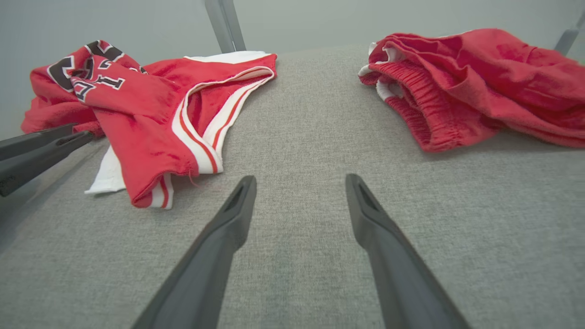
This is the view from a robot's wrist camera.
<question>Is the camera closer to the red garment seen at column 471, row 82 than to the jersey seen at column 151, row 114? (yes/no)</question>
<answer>Yes</answer>
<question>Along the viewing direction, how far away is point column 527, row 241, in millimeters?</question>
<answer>117 mm</answer>
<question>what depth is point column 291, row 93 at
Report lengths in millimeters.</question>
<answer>243 mm</answer>
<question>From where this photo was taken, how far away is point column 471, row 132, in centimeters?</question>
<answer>14.2 cm</answer>
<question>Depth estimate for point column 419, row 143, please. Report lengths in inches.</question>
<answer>6.5 in</answer>
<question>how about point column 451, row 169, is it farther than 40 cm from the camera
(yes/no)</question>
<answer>No</answer>
